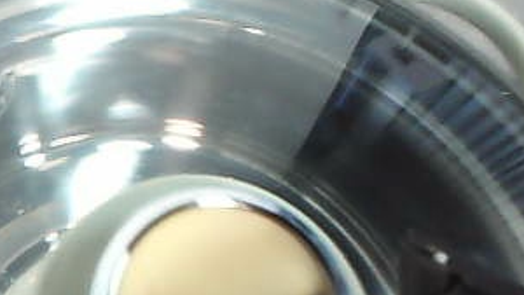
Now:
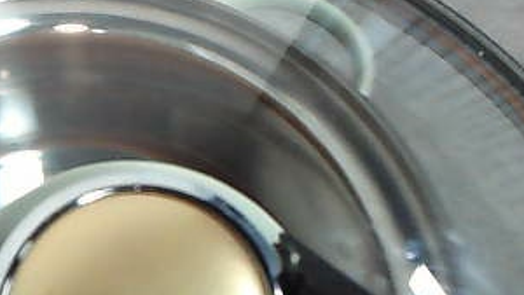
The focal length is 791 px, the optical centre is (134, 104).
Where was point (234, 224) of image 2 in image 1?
moved
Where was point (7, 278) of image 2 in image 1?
moved
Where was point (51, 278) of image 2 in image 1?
moved
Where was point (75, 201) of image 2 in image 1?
moved
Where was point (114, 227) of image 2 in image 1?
moved
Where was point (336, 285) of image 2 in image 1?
on the gripper
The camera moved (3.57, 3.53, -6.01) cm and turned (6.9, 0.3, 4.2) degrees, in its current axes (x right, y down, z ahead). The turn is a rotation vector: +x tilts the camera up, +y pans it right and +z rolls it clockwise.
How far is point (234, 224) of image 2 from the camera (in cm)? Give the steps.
Match in image 1: it moved, so can't triangulate
Estimated depth ≈ 11.3 cm
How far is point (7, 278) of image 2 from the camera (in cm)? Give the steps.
Match in image 1: it moved, so can't triangulate
Estimated depth ≈ 10.9 cm
